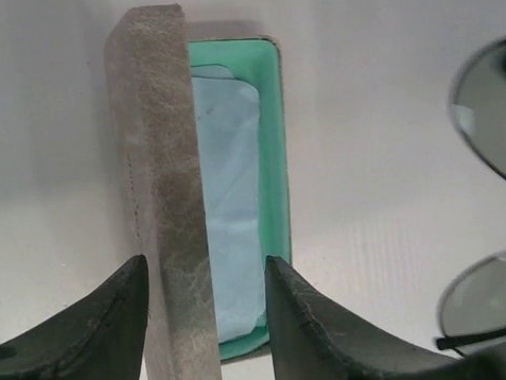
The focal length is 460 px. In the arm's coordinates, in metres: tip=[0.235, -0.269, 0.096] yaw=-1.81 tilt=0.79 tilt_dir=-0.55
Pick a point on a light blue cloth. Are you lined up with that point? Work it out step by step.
Light blue cloth: at (226, 98)
Spot straight below the gripper: (199, 261)
Error right in the image ≈ 0.036 m
Error up in the image ≈ 0.064 m
Image right, in the arm's axes = (cos(yaw), sin(yaw)) = (cos(-1.81), sin(-1.81)) = (-0.237, -0.972)
Image up, in the arm's axes = (-sin(yaw), cos(yaw)) = (0.972, -0.237)
Move = error right × image right + error up × image up = 0.036 × (-0.237, -0.972) + 0.064 × (0.972, -0.237) = (0.054, -0.050) m
New position = tip + move = (0.235, -0.269) + (0.054, -0.050) = (0.289, -0.319) m
Length of the move = √(0.054² + (-0.050)²) = 0.074 m
Lined up (within 0.02 m)? 0.074 ≥ 0.02, so no
